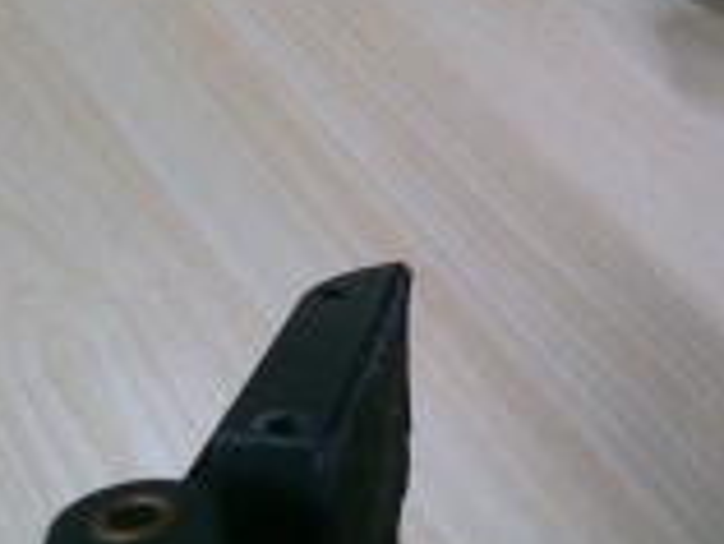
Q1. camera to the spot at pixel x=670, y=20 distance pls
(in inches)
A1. Around 7.1 inches.

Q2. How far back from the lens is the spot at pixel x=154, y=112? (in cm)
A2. Maybe 22.0 centimeters.

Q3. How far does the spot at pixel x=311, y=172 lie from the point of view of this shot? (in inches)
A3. 7.9 inches or so.

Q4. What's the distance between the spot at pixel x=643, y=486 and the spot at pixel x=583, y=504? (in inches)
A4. The distance is about 0.4 inches.

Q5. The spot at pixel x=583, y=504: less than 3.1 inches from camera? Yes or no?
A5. no

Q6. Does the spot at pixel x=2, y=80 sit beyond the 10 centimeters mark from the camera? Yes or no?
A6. yes

